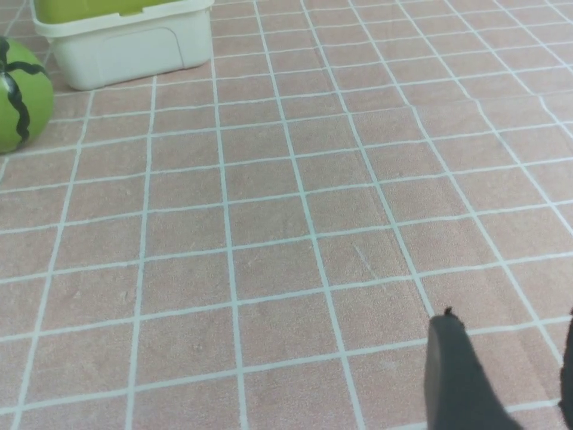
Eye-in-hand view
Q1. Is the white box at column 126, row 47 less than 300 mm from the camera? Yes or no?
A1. No.

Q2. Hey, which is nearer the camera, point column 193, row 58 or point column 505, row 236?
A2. Point column 505, row 236 is the nearer one.

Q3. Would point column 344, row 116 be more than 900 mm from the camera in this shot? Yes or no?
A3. No.

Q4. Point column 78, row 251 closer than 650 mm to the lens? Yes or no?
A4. Yes.

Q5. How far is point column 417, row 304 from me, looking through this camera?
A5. Maybe 259 mm.

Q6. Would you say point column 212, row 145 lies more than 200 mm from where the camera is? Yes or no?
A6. Yes.

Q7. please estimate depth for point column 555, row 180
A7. It's 316 mm away.

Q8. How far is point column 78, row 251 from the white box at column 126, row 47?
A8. Estimated: 196 mm.

